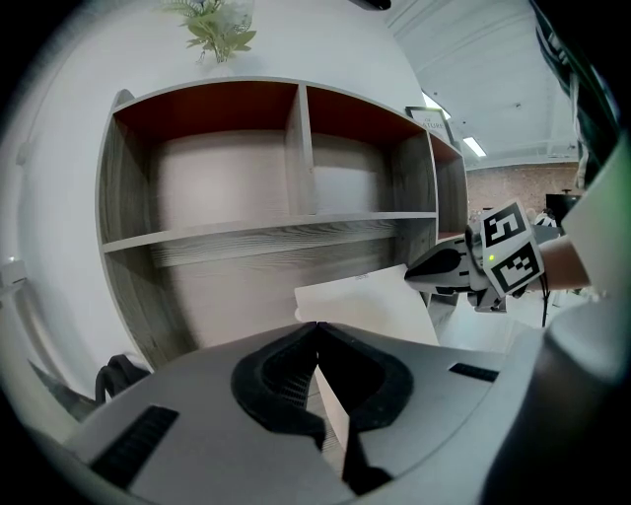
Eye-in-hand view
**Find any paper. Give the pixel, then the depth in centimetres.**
(x=367, y=302), 31.1 cm

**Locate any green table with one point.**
Not in view

